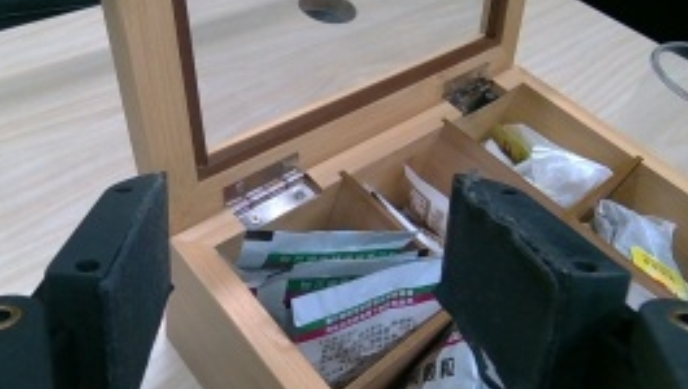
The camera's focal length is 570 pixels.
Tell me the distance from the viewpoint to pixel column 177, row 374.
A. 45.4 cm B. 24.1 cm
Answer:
B. 24.1 cm
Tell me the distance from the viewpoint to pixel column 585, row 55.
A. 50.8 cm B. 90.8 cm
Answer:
A. 50.8 cm
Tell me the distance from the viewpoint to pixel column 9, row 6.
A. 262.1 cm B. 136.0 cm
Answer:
B. 136.0 cm
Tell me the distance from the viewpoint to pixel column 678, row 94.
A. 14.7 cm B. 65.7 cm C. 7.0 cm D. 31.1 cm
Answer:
D. 31.1 cm
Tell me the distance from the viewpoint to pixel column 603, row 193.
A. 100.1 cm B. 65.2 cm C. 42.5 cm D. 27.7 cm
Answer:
D. 27.7 cm
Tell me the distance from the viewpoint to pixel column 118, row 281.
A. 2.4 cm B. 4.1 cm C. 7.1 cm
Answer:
C. 7.1 cm
